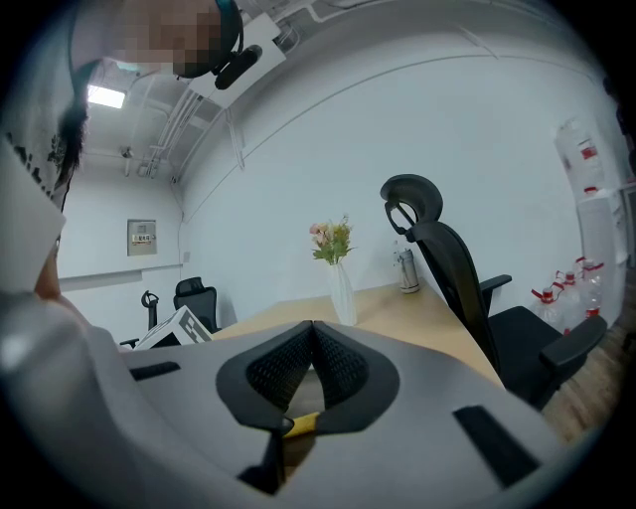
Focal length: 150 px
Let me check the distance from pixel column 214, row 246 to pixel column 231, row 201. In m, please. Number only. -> 0.59
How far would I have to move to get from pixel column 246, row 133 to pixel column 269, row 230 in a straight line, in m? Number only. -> 1.13
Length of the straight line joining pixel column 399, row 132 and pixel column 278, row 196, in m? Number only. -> 0.92
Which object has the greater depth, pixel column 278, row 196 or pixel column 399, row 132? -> pixel column 278, row 196
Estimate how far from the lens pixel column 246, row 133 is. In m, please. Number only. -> 1.26
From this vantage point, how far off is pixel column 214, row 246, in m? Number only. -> 1.55
